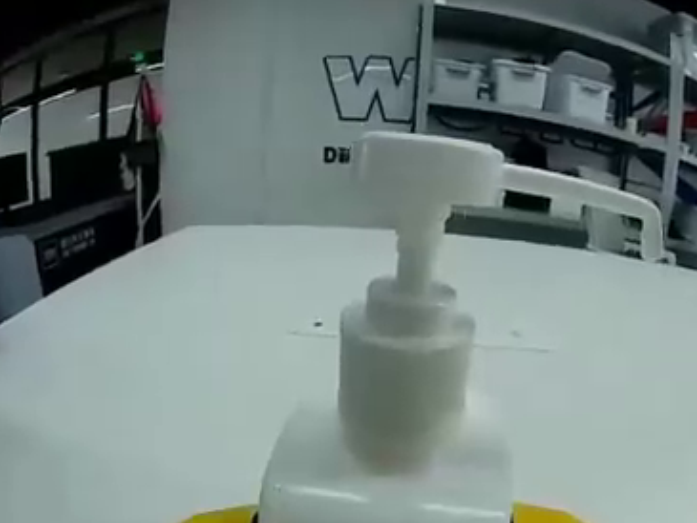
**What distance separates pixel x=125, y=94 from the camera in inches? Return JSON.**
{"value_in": 104.3}

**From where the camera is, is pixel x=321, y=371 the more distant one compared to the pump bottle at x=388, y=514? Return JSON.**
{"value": true}

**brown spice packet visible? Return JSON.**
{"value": false}

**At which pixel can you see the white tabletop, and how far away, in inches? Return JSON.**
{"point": [105, 390], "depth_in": 12.3}

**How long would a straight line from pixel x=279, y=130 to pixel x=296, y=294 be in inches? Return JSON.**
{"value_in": 86.5}

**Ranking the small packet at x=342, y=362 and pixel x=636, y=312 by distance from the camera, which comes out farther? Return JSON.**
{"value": null}

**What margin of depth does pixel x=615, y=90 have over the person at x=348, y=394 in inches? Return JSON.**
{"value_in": null}

